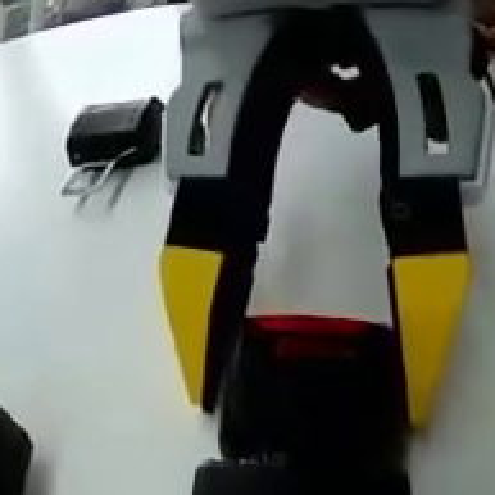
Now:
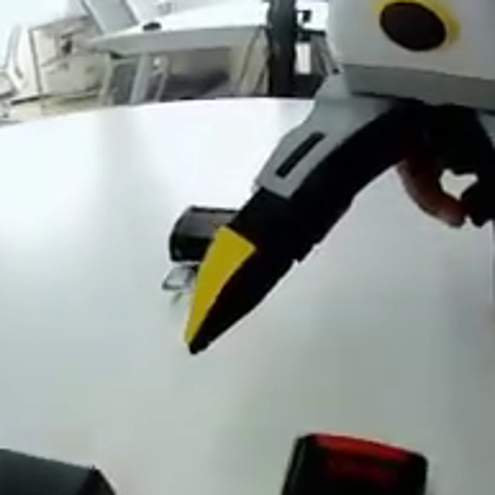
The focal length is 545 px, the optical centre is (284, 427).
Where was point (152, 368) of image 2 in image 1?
[62, 285]
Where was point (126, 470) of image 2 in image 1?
[37, 403]
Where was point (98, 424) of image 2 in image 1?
[9, 358]
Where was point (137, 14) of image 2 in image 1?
out of view
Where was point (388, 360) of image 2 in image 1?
[327, 232]
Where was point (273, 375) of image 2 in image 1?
hidden
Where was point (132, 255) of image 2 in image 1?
[28, 172]
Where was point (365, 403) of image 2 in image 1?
[308, 282]
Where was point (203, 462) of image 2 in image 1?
[125, 376]
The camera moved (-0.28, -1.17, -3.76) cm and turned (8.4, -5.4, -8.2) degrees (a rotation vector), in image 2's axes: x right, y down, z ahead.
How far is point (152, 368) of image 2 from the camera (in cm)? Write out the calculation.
Same point in image 1: (62, 285)
Lens distortion: too large to triangulate
Estimated depth ≈ 26.4 cm
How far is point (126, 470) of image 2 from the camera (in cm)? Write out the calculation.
Same point in image 1: (37, 403)
Lens distortion: too large to triangulate
Estimated depth ≈ 22.2 cm
